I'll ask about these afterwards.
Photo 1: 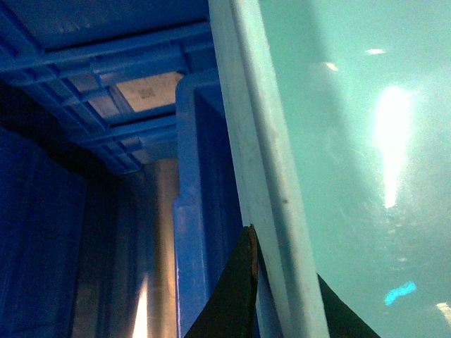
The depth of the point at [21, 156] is 43.4 centimeters.
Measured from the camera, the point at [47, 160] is 48.7 centimeters away.
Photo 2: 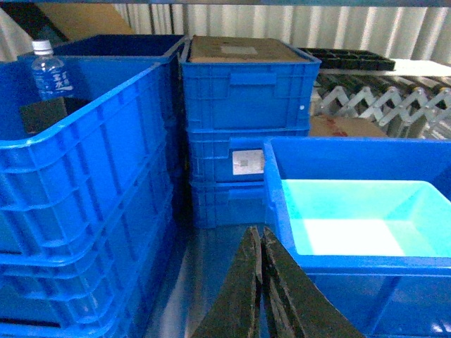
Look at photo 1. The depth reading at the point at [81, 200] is 56.6 centimeters.
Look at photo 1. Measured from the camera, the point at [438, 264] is 14.0 centimeters away.
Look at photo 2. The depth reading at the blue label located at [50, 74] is 54.8 centimeters.
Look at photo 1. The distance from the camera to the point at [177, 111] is 24.1 centimeters.
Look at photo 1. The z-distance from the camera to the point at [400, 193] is 14.5 centimeters.
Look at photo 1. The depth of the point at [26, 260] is 41.8 centimeters.
